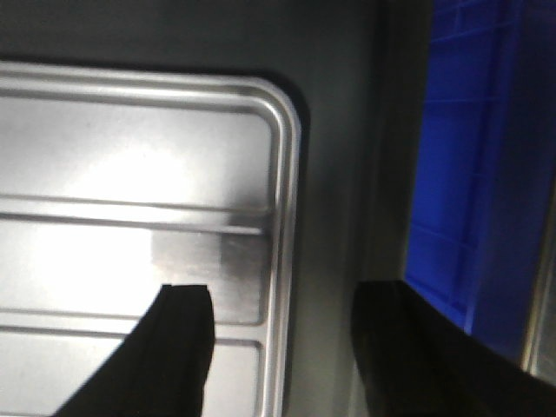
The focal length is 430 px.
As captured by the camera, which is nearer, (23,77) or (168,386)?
(168,386)

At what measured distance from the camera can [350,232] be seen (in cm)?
16.8

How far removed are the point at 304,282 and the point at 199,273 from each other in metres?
0.042

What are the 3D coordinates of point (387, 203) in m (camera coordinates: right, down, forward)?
(0.043, 0.004, 0.166)

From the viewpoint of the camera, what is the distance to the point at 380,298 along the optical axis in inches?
3.92

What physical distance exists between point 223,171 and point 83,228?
0.188 ft

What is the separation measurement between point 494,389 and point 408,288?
0.039 meters

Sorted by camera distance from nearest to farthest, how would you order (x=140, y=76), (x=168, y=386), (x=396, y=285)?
(x=168, y=386)
(x=396, y=285)
(x=140, y=76)

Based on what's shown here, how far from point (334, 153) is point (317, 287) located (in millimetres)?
54

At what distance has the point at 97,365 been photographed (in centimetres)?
17.1

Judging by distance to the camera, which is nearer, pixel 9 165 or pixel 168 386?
pixel 168 386

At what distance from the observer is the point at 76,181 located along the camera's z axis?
0.159 m

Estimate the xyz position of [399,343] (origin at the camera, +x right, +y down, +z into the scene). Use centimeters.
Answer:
(2.4, 3.0, 8.5)

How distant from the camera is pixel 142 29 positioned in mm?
149

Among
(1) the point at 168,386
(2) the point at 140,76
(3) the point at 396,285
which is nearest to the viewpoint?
(1) the point at 168,386

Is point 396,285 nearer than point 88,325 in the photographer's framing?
Yes

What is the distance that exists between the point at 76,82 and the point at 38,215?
0.052m

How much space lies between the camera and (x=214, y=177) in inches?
6.25

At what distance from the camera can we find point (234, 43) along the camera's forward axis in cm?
15.1

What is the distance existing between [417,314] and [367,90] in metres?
0.092

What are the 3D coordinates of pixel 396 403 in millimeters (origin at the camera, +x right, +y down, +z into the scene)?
(20, 35, 72)

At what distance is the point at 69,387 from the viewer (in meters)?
0.172

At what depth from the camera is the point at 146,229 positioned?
0.162 metres
